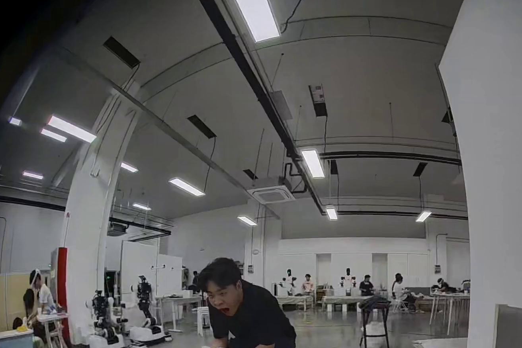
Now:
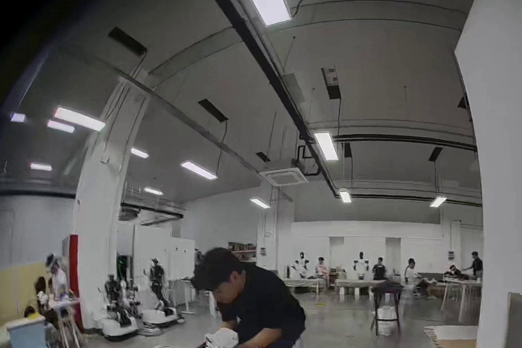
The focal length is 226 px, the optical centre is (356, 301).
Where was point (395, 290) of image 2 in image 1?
[382, 306]
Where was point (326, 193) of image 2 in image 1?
[313, 210]
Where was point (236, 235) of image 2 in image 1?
[223, 252]
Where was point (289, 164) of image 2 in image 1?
[276, 182]
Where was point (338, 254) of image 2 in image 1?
[325, 271]
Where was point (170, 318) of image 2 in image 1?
[157, 336]
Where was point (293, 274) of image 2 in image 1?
[280, 291]
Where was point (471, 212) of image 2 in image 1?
[456, 226]
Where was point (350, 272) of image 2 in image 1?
[338, 289]
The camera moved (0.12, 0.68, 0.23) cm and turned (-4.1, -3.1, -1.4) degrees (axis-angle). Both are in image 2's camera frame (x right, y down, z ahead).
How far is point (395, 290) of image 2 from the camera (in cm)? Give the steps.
Same point in image 1: (382, 306)
Lens distortion: small
Without the rotation = (382, 306) rotated by (4.1, 3.1, 1.4) degrees = (395, 291)
Shift in y = 291 − 290 = 1 px, too small to triangulate
Depth by eye ≈ 315.0 cm
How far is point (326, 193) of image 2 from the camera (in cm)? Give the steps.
Same point in image 1: (313, 210)
Lens distortion: too large to triangulate
Depth by eye ≈ 790.0 cm
